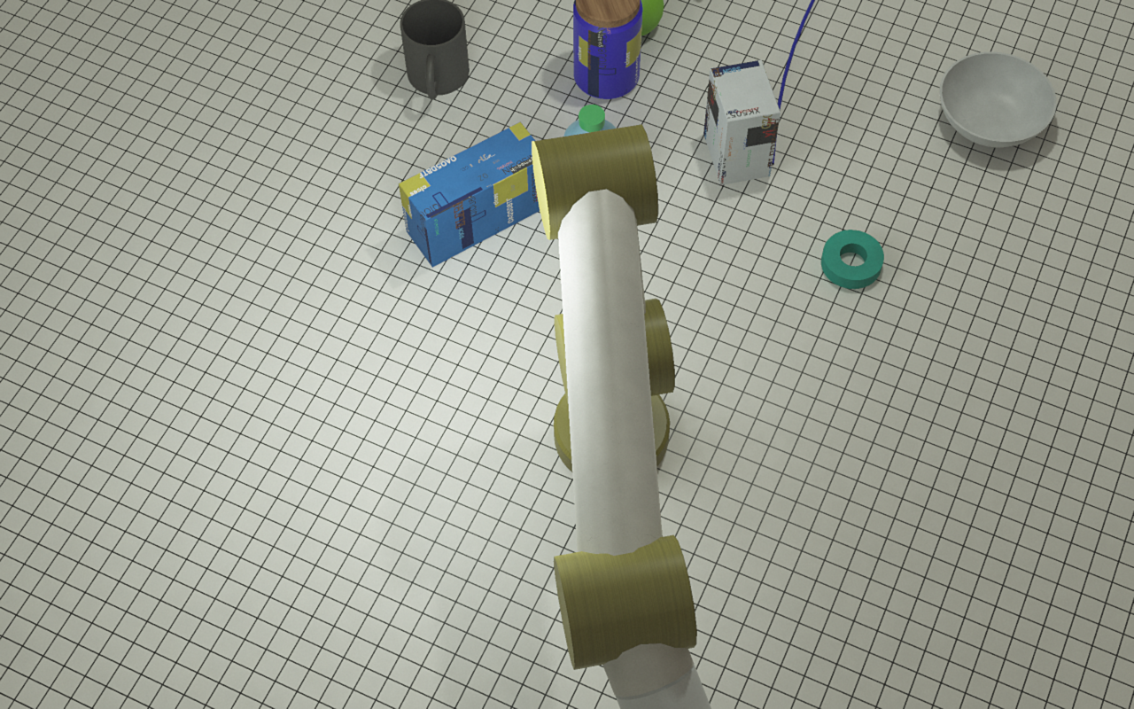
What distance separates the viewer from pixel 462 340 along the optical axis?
1.825 meters

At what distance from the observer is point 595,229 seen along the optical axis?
4.813 ft

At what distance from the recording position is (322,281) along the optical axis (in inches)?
73.57

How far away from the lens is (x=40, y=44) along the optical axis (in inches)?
81.07

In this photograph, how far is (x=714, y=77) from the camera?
6.107 feet

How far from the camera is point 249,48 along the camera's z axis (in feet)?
6.734

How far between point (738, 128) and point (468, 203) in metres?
0.325

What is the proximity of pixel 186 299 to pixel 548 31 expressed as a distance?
586mm

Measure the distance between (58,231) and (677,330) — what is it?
749 millimetres

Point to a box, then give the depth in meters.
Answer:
(741, 121), 1.834 meters

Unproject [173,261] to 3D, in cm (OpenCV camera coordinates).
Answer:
(-46.6, -11.1, 188.5)

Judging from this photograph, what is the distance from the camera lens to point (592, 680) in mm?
1619

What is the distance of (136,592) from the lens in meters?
1.672

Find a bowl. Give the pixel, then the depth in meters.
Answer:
[997, 98], 1.992 meters

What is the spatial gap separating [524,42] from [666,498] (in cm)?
66.9

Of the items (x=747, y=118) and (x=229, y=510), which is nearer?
(x=229, y=510)

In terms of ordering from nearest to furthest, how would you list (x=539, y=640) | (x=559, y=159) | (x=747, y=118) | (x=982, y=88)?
(x=559, y=159) → (x=539, y=640) → (x=747, y=118) → (x=982, y=88)

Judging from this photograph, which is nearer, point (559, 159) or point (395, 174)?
point (559, 159)

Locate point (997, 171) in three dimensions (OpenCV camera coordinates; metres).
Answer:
(0.524, -0.223, 1.941)
